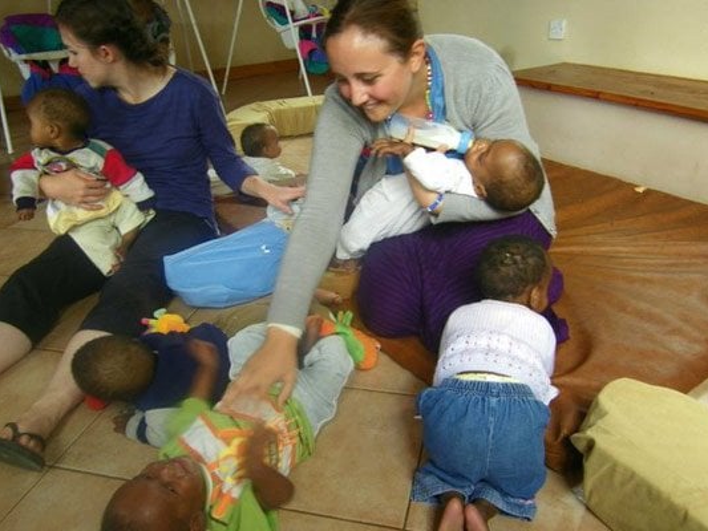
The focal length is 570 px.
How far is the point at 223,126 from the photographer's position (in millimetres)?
1834

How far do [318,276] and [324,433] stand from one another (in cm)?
39

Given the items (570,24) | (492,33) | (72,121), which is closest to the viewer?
(72,121)

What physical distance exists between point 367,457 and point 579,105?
2049mm

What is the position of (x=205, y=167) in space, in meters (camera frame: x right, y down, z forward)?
(-0.49, -0.32, 1.89)

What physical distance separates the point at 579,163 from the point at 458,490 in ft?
6.80

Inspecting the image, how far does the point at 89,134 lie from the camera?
1766 millimetres

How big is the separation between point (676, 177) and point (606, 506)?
1704 millimetres

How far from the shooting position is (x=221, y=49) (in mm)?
5134

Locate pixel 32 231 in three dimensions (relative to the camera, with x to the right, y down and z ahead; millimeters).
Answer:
(-1370, -144, 2435)

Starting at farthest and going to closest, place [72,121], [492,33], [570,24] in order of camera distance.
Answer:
1. [492,33]
2. [570,24]
3. [72,121]

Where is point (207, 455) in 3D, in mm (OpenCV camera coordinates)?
(-271, 353, 1058)

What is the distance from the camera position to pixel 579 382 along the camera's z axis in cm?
132

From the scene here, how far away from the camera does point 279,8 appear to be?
4079mm

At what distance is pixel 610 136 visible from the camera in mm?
2538

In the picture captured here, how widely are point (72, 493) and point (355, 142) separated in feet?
3.32

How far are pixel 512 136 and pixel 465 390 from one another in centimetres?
67

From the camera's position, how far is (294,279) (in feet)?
3.79

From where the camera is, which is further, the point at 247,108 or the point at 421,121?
the point at 247,108

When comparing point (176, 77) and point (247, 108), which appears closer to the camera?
point (176, 77)

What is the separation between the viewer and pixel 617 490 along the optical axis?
3.43 ft

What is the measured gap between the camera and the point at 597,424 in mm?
1113

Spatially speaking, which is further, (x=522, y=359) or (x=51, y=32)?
(x=51, y=32)
